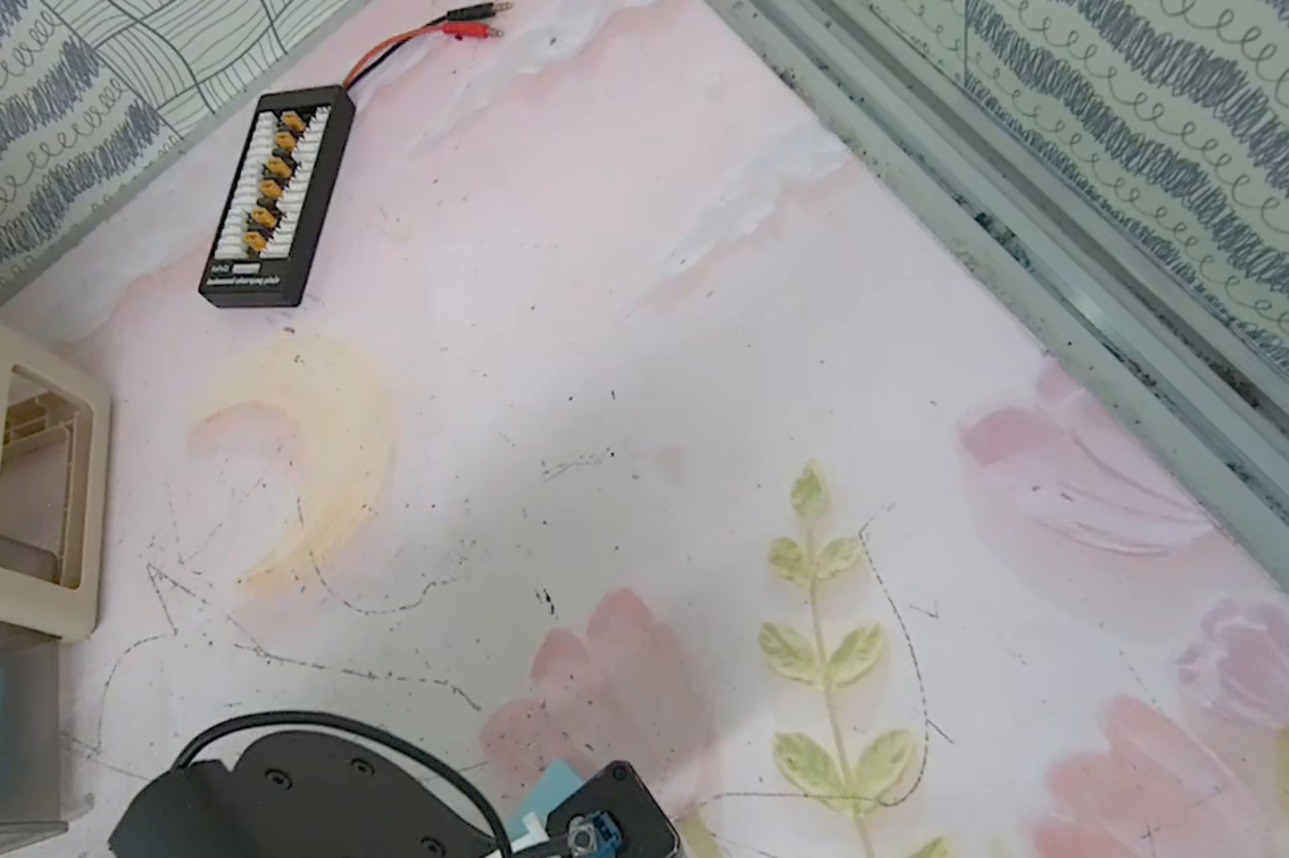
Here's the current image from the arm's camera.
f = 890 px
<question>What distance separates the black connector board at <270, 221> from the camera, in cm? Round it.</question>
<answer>The depth is 56 centimetres.</answer>
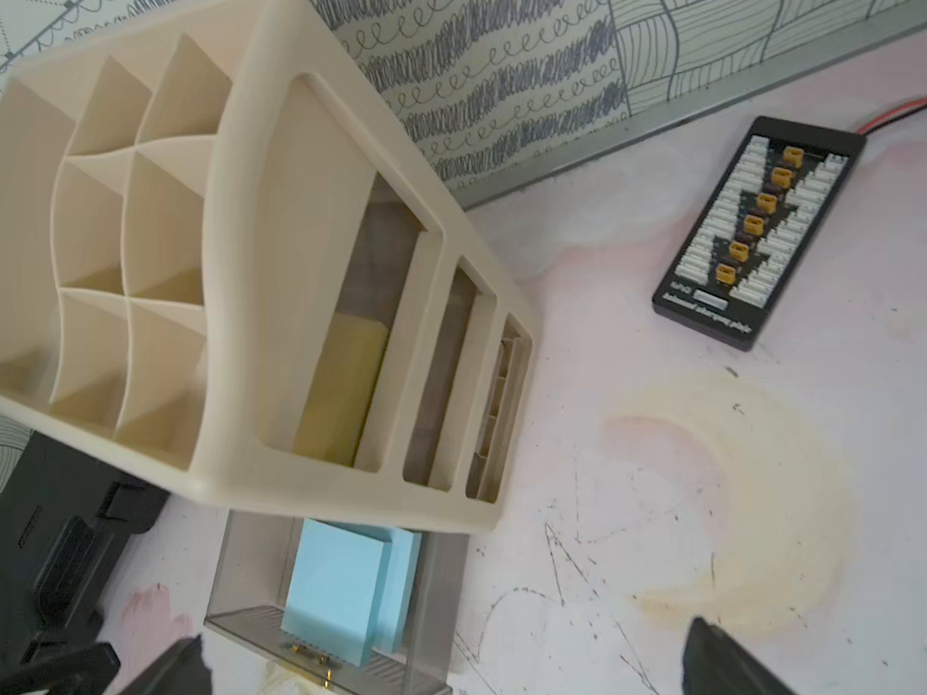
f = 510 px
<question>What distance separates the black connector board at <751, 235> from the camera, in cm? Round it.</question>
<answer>The depth is 33 centimetres.</answer>
